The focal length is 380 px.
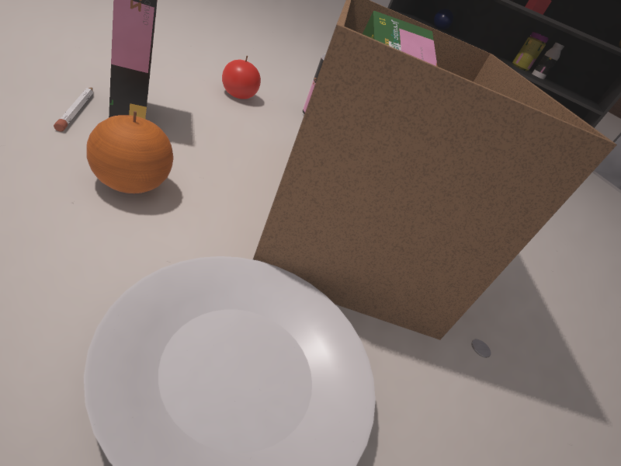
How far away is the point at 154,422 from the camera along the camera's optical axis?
22.8cm

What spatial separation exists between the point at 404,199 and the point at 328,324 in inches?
4.74

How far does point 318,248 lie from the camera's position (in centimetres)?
33.1

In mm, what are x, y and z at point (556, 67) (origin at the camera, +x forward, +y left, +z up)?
(1355, -868, 583)

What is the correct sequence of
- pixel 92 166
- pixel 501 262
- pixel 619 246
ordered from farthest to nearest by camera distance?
1. pixel 619 246
2. pixel 92 166
3. pixel 501 262

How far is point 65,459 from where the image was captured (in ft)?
0.68

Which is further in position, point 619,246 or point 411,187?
point 619,246

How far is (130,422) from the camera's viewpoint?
0.715ft

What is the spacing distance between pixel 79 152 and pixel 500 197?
1.344ft

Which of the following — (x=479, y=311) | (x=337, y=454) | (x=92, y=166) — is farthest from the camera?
(x=479, y=311)

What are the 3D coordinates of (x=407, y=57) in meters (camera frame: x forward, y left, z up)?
(0.238, -0.060, 0.108)

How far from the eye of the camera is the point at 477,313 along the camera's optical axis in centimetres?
43.6

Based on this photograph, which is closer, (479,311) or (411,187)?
(411,187)

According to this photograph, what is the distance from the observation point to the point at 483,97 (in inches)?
9.70

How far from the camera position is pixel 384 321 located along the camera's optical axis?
0.37 metres

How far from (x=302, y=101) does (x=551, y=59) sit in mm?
987

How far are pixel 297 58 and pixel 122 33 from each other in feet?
2.25

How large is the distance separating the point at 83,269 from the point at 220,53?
67.2 cm

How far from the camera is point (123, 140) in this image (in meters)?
0.34

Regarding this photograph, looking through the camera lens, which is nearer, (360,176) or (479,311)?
(360,176)

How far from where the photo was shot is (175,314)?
0.949ft

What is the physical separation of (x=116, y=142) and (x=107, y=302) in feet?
0.47

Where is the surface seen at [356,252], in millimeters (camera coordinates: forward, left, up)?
(329, -40, -17)
